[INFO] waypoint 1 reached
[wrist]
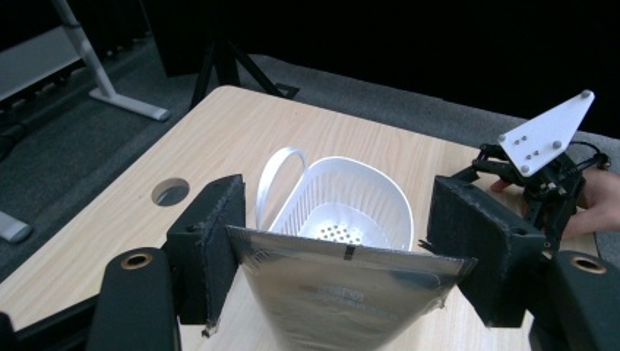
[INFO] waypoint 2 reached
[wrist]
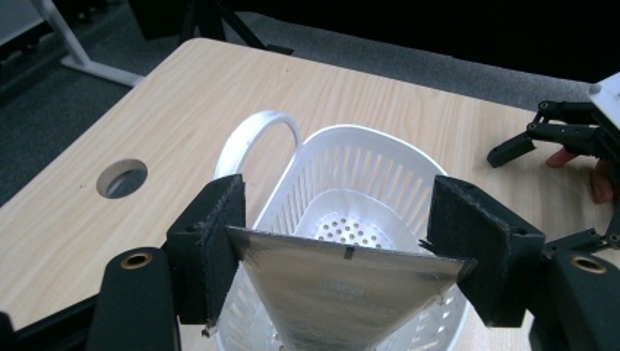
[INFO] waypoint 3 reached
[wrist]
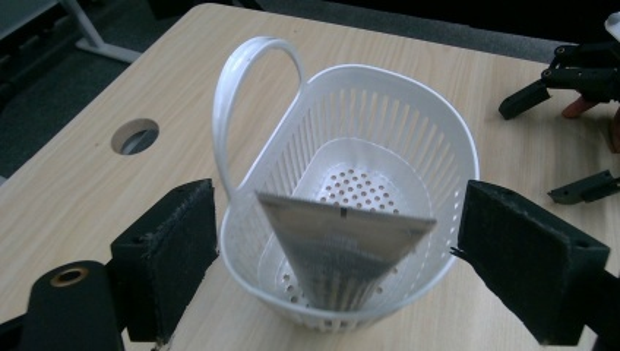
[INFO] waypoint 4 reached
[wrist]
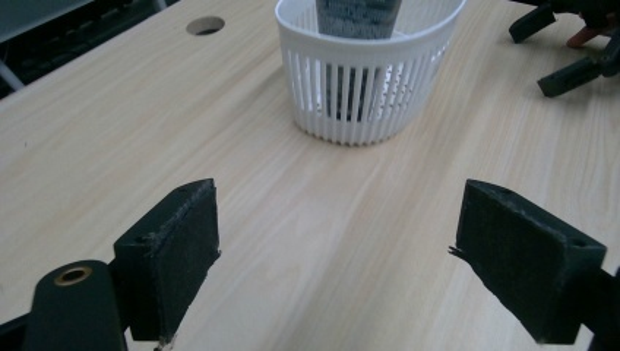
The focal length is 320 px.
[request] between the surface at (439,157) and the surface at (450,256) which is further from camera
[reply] surface at (439,157)
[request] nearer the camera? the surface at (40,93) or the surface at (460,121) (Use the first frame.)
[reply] surface at (460,121)
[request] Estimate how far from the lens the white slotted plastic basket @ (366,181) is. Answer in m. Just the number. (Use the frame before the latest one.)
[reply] 0.28
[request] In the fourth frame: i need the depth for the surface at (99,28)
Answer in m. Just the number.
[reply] 1.76
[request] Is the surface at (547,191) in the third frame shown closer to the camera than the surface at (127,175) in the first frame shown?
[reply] Yes.
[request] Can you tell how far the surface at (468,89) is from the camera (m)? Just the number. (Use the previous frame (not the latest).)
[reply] 0.34
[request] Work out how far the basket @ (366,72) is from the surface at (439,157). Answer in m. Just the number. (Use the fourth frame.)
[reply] 0.11
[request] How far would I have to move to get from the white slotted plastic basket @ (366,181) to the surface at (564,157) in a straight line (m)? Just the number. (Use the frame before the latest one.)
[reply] 0.18
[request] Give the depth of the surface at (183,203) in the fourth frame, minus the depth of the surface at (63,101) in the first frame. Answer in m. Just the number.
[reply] -1.62
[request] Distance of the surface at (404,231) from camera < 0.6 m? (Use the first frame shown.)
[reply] Yes.
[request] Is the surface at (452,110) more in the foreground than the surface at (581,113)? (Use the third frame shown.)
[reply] Yes.
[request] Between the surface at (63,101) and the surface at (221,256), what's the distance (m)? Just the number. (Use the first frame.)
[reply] 2.13
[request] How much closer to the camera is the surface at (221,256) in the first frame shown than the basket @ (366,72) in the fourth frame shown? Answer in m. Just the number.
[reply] 0.13
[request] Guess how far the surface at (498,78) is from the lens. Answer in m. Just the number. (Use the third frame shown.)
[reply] 0.35
